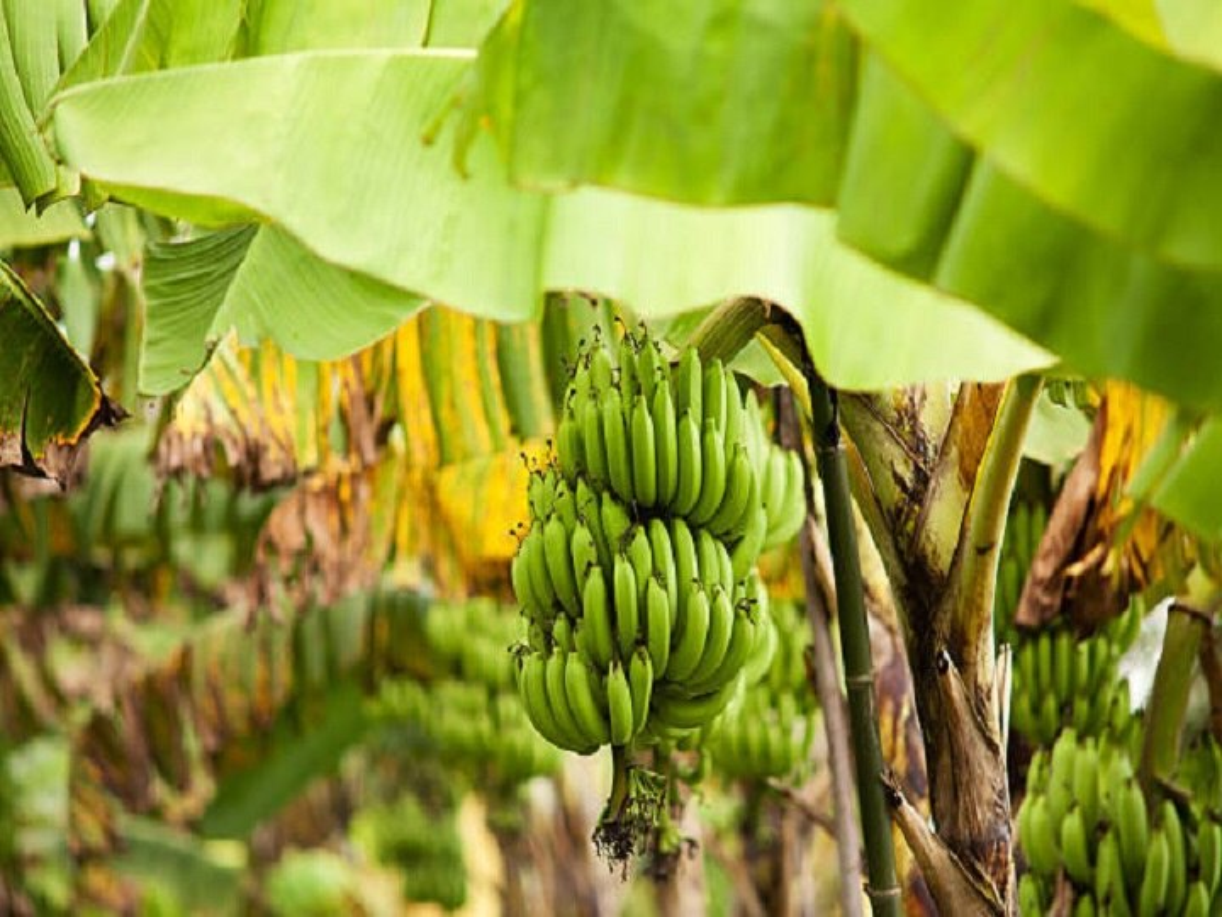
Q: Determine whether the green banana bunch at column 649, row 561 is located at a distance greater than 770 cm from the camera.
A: no
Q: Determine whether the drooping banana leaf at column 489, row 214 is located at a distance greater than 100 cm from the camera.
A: yes
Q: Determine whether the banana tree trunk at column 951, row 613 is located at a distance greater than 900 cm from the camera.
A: no
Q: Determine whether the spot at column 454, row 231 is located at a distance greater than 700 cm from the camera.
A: no
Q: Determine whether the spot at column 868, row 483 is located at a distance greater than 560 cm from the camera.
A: no
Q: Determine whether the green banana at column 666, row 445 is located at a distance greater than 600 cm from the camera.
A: no
